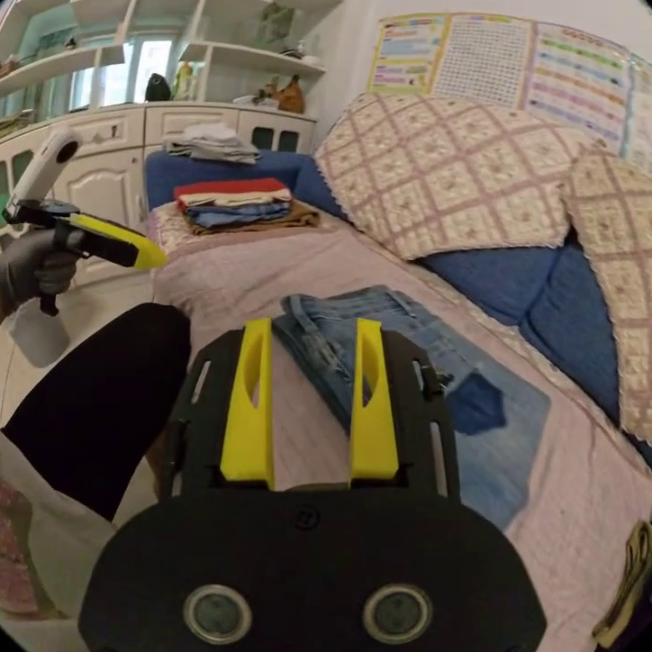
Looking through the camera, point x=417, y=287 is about 63.8 centimetres away.
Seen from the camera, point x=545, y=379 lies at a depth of 45.4 centimetres.
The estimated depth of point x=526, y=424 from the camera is 34.3 centimetres.
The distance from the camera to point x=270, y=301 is 46.0 centimetres.
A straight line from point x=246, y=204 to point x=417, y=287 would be 57.7 centimetres long.
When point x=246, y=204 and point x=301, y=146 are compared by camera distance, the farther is point x=301, y=146.
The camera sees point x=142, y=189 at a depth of 101.4 centimetres.
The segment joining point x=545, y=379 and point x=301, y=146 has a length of 175.6 centimetres.
